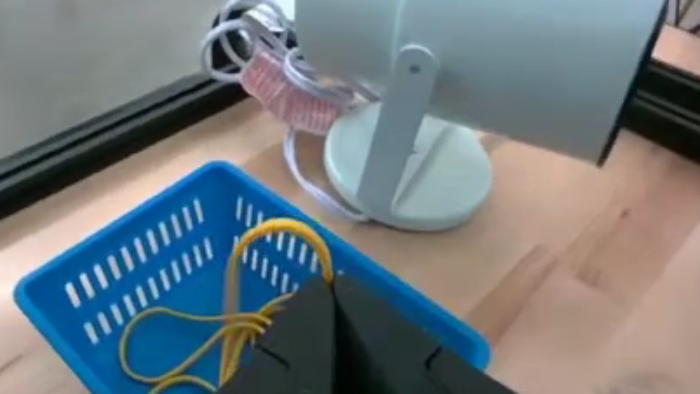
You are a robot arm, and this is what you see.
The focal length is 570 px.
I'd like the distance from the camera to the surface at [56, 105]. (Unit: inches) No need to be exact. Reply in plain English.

The distance from the camera to the surface at [56, 105] is 69 in.

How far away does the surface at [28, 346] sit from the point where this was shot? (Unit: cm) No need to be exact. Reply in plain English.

The z-distance from the camera to the surface at [28, 346] is 25 cm.

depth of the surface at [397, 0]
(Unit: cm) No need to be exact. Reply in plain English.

Along the camera's viewing axis, the surface at [397, 0] is 25 cm out.

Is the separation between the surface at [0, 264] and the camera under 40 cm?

Yes

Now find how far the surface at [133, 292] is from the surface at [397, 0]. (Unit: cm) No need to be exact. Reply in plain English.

In the real scene, the surface at [397, 0] and the surface at [133, 292] are separated by 18 cm, point to point.

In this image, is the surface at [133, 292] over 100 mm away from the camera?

Yes

